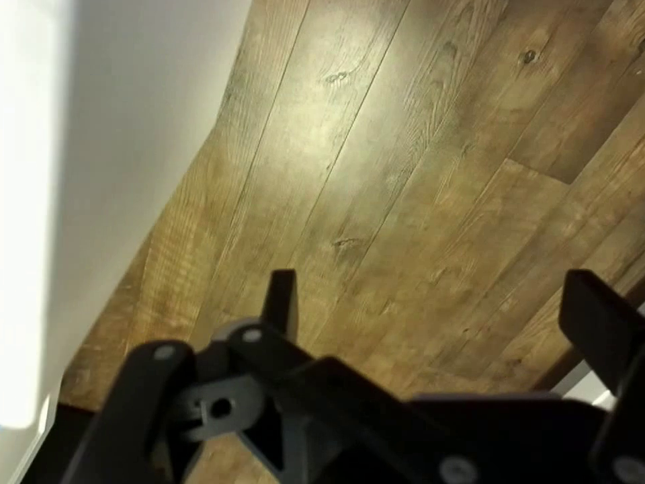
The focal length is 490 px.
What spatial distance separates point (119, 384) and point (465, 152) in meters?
0.973

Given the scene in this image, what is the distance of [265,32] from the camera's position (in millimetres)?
874

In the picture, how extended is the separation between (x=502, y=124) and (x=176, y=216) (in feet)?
2.365

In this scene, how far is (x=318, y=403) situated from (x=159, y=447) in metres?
0.028

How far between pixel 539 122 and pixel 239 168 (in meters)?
0.606

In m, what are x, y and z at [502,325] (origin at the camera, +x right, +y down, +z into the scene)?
(0.474, 0.218, 1.278)

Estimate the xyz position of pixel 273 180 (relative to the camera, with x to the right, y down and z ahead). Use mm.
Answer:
(-104, -130, 1048)

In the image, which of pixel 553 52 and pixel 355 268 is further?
pixel 355 268

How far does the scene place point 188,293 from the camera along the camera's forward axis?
125.7 cm

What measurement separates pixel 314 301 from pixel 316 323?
79mm

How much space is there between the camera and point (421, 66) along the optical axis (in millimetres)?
893

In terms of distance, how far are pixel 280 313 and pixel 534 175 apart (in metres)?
1.005

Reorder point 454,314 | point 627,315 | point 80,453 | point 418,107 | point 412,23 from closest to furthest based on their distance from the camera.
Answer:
1. point 80,453
2. point 627,315
3. point 412,23
4. point 418,107
5. point 454,314

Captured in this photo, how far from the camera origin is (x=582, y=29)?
0.842 m

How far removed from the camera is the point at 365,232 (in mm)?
1117

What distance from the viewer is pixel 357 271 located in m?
1.187

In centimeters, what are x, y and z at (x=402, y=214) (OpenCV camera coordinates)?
(17.8, -6.2, 108.3)

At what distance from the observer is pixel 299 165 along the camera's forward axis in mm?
1025

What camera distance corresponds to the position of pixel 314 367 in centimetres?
9.6

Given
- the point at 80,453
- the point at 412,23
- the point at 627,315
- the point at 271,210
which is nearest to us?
the point at 80,453

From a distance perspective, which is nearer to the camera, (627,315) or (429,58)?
(627,315)

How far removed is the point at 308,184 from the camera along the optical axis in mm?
1050

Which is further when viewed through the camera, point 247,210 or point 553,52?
point 247,210
